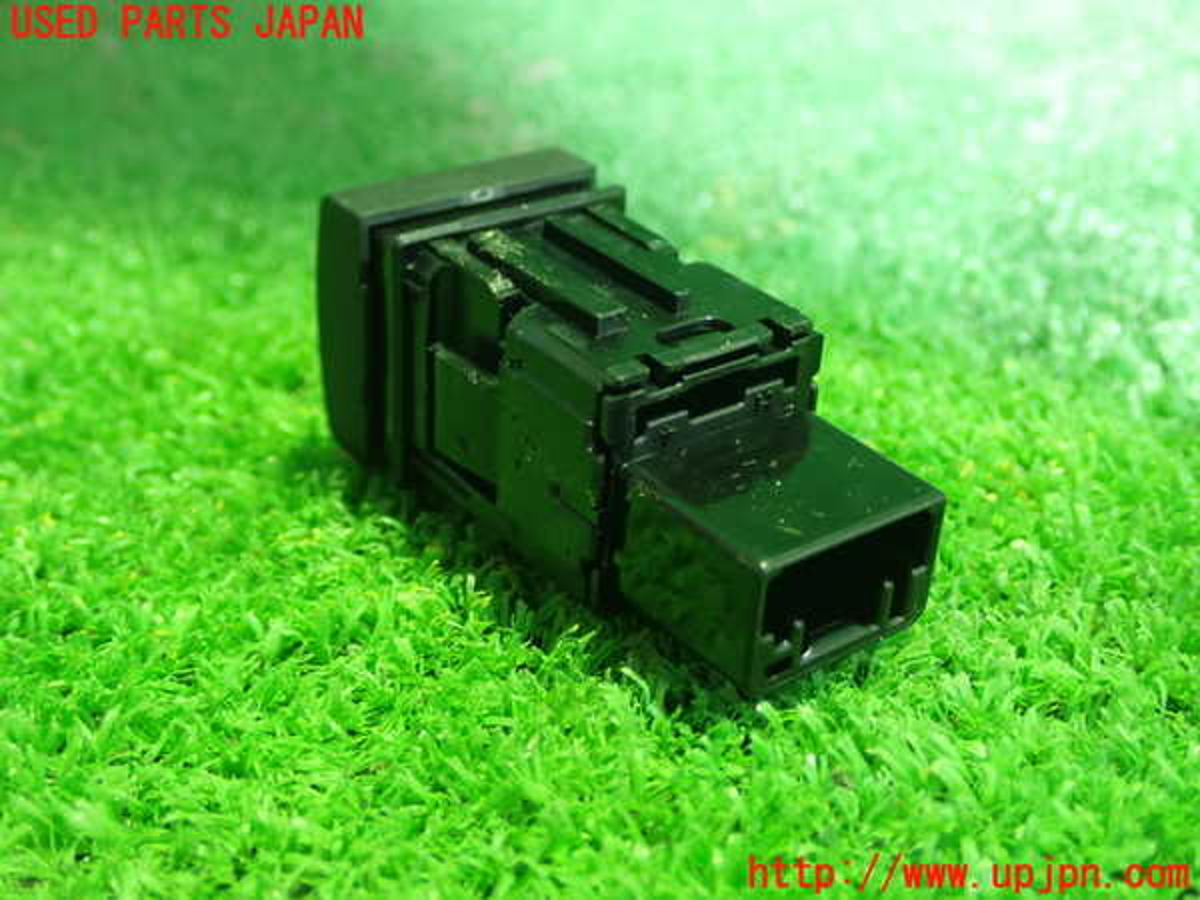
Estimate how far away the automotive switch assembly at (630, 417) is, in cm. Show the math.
Opposite edges: (319, 208), (929, 590)
Physical span ~ 6.5 cm
Span in the image = sqrt((929 - 319)**2 + (590 - 208)**2) = 720 px
Focal length ~ 1630 px
Depth = focal length * physical span / span in the image = 1630 * 6.5 / 720 = 14.7 cm
